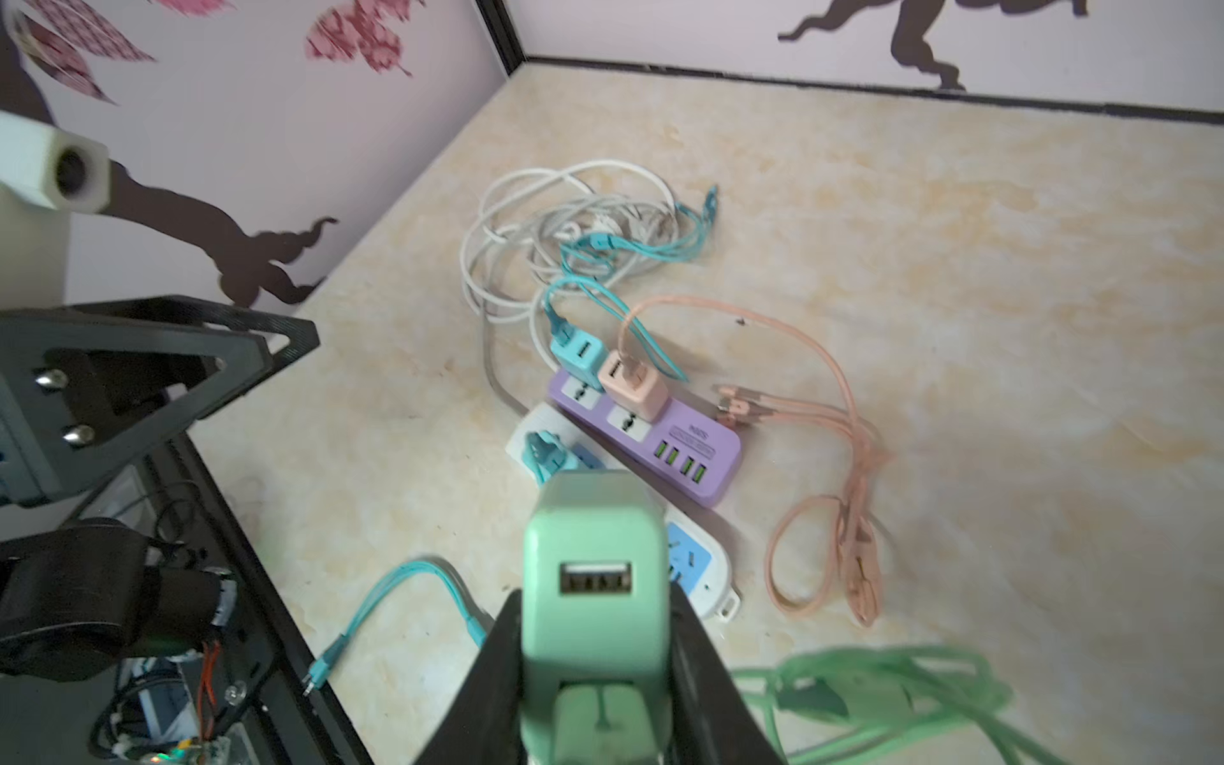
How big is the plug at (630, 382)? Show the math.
Real size ≈ 5.1 cm
Opposite edges: (602, 366), (666, 404)
Apparent size = √((666 − 602)² + (404 − 366)²) = 74 px
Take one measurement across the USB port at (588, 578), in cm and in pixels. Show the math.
Real size ≈ 1.3 cm
Opposite edges: (560, 578), (631, 578)
Apparent size = 631 − 560 = 71 px
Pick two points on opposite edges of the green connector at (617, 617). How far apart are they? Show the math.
Real size ≈ 2.5 cm
Opposite edges: (523, 617), (668, 617)
Apparent size = 668 − 523 = 145 px
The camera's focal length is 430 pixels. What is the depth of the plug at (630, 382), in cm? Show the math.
Distance = focal length × real size / apparent size = 430 × 5.1 / 74 = 29.6 cm
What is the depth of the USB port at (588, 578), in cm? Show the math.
Distance = focal length × real size / apparent size = 430 × 1.3 / 71 = 7.9 cm
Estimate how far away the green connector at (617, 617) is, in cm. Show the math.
Distance = focal length × real size / apparent size = 430 × 2.5 / 145 = 7.4 cm
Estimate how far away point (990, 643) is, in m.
0.234
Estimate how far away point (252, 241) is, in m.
0.583
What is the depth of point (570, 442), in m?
0.336
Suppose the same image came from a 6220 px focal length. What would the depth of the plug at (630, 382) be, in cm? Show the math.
Distance = focal length × real size / apparent size = 6220 × 5.1 / 74 = 428.7 cm
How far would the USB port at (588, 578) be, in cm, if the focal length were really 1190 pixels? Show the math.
Distance = focal length × real size / apparent size = 1190 × 1.3 / 71 = 21.8 cm
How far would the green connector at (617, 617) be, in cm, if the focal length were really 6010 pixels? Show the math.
Distance = focal length × real size / apparent size = 6010 × 2.5 / 145 = 103.6 cm
